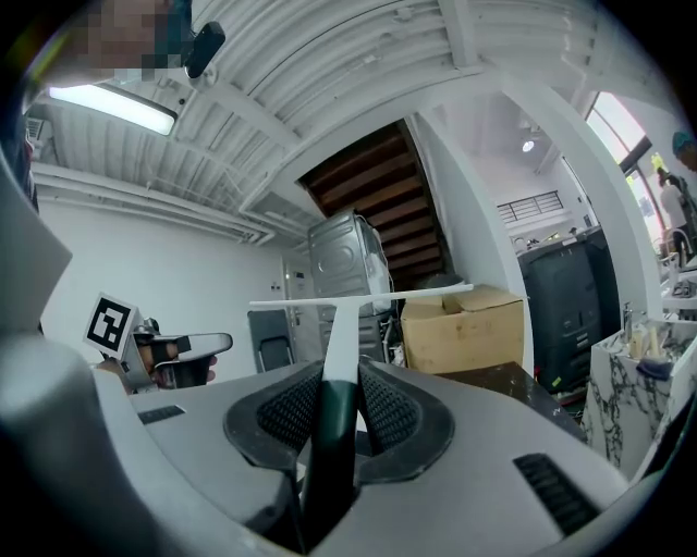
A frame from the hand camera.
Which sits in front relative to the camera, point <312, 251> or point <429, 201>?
point <312, 251>
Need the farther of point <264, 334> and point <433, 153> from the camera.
point <264, 334>
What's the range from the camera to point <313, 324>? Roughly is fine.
approximately 3.0m
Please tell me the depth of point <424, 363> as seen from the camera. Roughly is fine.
approximately 0.7m
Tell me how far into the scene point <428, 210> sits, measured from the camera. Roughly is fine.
approximately 1.8m
